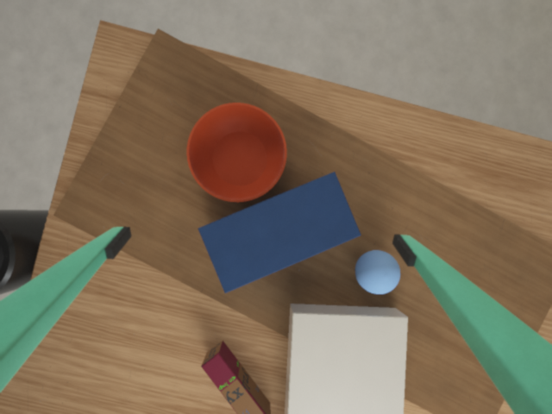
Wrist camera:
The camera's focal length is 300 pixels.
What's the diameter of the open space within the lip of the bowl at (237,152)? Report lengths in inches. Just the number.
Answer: 3.5
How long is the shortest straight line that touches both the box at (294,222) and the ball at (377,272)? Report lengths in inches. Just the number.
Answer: 1.0
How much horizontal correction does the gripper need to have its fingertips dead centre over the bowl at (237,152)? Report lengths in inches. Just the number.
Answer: 2.7
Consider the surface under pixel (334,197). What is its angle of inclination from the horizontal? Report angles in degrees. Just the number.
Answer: 0
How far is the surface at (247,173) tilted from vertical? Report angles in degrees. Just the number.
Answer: 90
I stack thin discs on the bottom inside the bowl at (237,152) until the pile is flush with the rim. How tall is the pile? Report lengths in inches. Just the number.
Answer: 1.3
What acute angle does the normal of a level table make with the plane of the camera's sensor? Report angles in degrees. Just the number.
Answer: 88
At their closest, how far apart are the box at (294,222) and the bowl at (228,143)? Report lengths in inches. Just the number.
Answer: 0.2
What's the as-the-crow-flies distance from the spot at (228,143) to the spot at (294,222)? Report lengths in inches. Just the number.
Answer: 4.5
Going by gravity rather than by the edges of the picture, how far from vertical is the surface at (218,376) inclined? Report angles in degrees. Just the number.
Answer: 90
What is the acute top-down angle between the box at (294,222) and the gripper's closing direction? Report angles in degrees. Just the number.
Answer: 24
